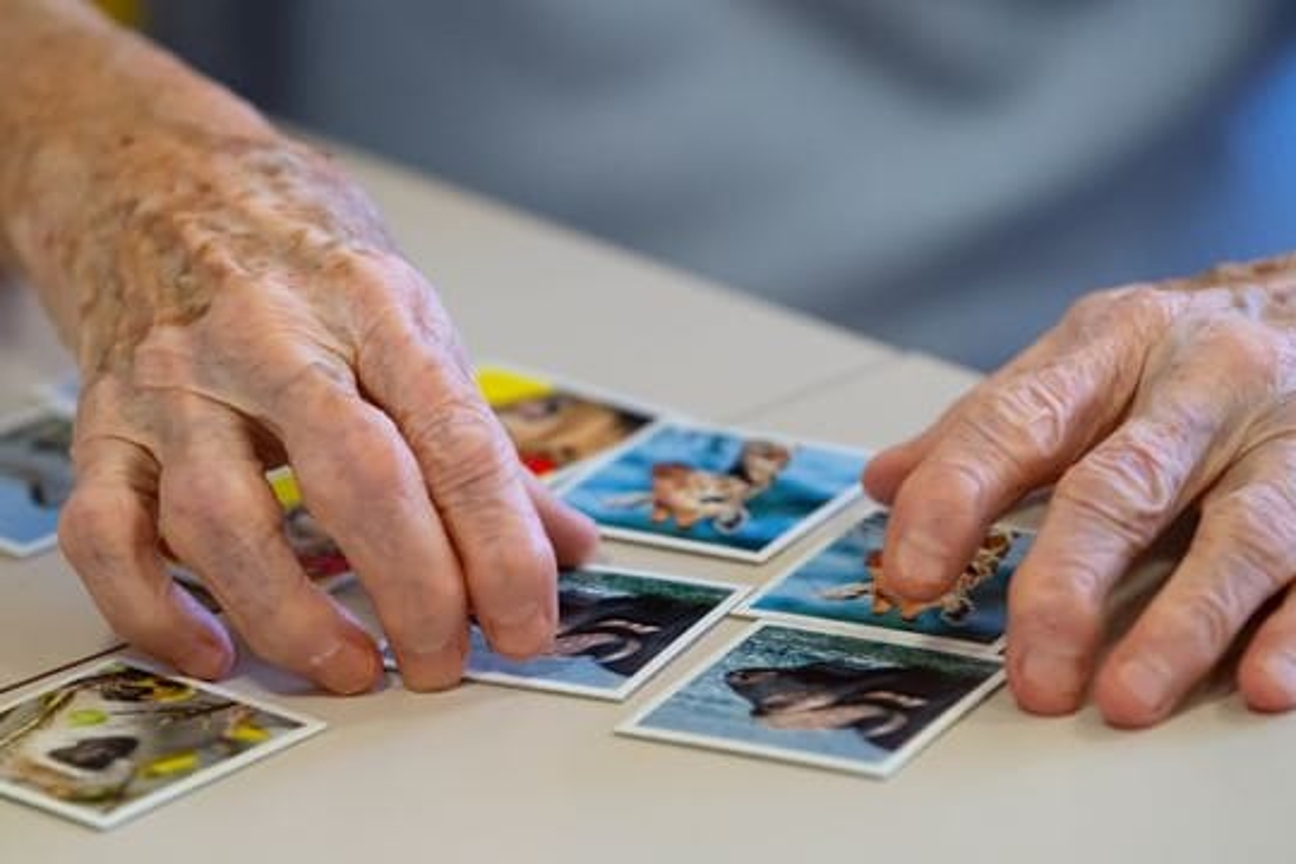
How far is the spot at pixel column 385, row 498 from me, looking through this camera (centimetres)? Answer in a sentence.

From the viewpoint of this photo, the spot at pixel column 385, row 498 is 71.6 centimetres away.

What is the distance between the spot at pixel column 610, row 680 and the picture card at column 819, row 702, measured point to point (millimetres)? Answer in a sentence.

The distance from the spot at pixel column 610, row 680 to the picture card at column 819, row 702 is 47 millimetres.

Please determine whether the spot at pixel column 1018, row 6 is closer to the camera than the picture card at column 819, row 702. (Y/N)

N

